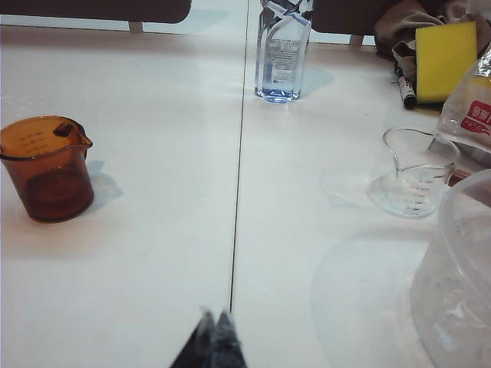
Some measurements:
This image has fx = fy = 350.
- In a re-render with exponential distance fog, which would show stronger contrast, the bottle located at [285, 23] or the amber cup?
= the amber cup
- After a horizontal flip of this frame, like a selfie preview, where would the amber cup appear: left or right?
= right
- To slide the amber cup away from the centre of the photo, which side of it should I push, right or left?
= right
- First claim: the amber cup is not nearer the camera than the bottle located at [285, 23]. Second claim: the bottle located at [285, 23] is not nearer the camera than the amber cup. Which is mistaken, the first claim or the second claim?
= the first claim
